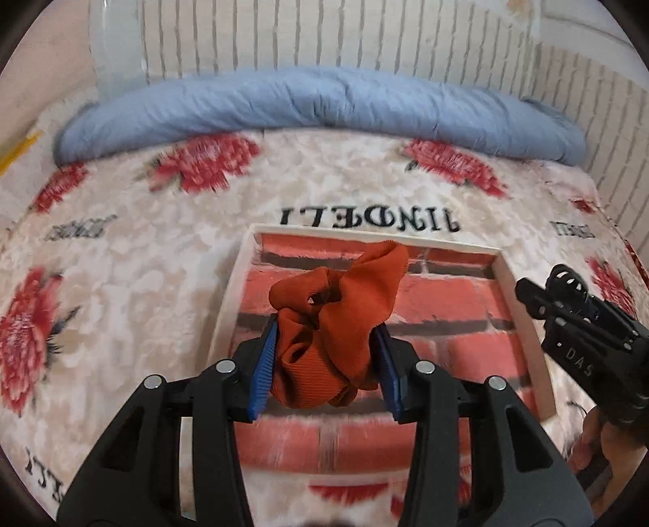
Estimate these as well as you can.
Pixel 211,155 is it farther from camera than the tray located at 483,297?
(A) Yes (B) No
A
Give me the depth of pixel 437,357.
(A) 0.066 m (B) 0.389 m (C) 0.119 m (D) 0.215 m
D
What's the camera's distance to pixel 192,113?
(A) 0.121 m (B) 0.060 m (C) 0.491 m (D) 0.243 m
C
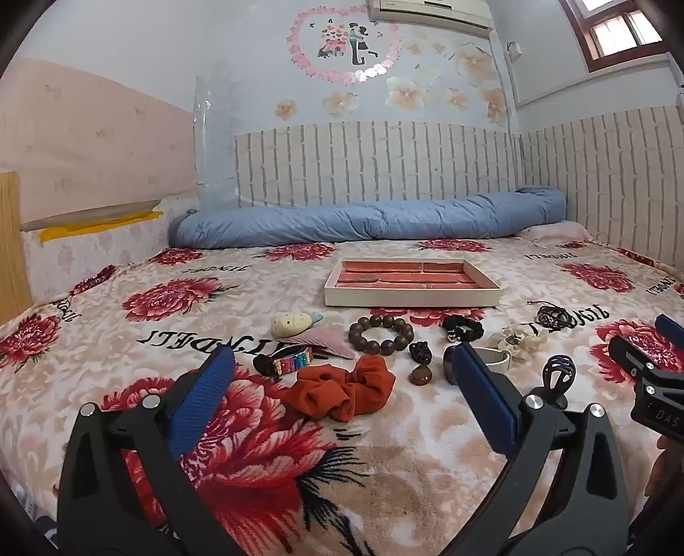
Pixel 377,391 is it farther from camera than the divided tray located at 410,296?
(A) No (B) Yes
A
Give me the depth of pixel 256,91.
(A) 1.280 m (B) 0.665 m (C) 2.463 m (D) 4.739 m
A
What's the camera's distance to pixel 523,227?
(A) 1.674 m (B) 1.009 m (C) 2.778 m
B
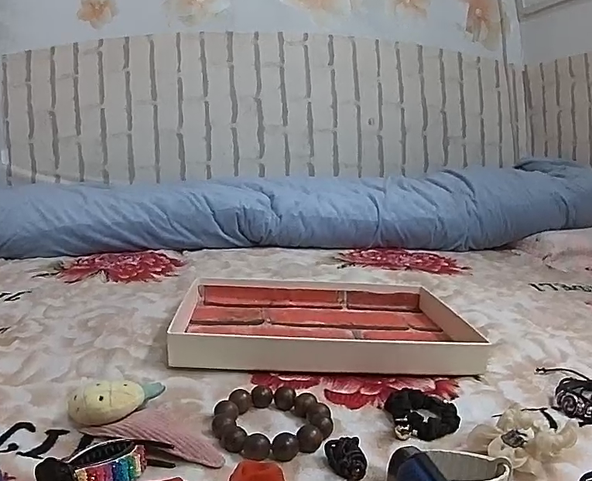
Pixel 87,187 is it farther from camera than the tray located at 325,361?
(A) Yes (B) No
A
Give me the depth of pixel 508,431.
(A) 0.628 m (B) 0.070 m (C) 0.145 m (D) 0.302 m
D
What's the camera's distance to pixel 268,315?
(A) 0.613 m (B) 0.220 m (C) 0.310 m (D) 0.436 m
A
